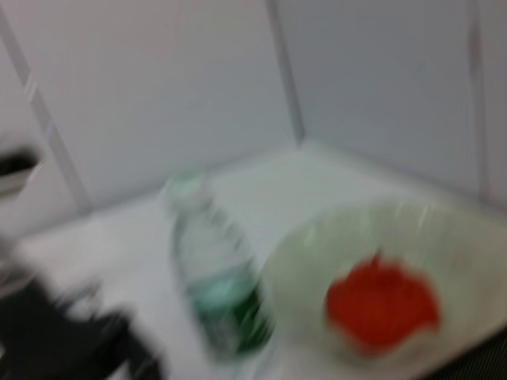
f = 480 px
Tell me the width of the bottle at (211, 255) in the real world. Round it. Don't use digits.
Six centimetres.
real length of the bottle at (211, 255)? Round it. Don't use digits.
Fifteen centimetres.
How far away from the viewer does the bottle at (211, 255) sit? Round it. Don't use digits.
Thirty-five centimetres.
